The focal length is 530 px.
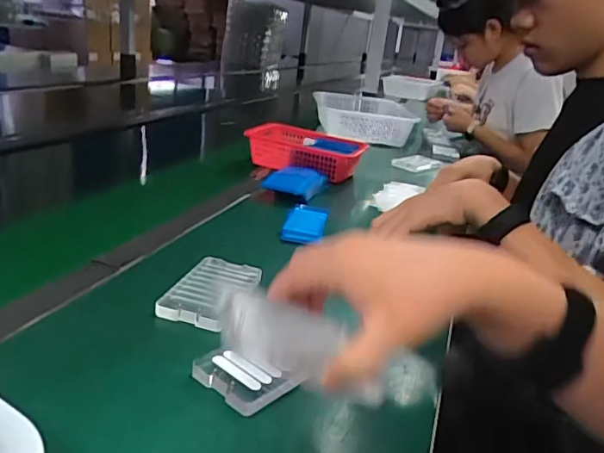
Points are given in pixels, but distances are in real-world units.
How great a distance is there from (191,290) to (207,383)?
0.433ft

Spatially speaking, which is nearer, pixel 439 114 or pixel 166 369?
pixel 166 369

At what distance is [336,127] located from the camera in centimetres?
142.6

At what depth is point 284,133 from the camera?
1.101 metres

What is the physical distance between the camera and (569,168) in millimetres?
636

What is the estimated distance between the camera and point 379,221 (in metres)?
0.617

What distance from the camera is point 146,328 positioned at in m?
0.483

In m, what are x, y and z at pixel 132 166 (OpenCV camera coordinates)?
(-0.474, -0.167, 1.476)

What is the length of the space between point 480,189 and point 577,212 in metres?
0.125

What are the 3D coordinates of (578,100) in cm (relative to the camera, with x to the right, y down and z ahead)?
(38.1, -17.4, 72.7)

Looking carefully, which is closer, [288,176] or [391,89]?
[288,176]

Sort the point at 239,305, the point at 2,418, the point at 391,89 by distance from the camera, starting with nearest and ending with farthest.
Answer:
1. the point at 2,418
2. the point at 239,305
3. the point at 391,89

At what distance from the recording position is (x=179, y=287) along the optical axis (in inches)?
20.51

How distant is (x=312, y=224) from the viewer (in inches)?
29.07

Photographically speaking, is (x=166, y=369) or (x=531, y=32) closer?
(x=166, y=369)

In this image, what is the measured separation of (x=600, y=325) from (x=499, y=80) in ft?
4.550

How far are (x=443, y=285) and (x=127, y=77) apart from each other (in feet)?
5.980

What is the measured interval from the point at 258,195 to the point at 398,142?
80.0cm

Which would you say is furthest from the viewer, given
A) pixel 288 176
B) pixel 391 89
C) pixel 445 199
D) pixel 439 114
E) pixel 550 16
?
pixel 391 89

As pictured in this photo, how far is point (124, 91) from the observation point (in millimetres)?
1874

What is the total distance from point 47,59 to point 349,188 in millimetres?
1685

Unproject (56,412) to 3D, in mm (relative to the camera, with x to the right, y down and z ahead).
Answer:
(-174, 131, 374)

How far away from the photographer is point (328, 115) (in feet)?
4.483
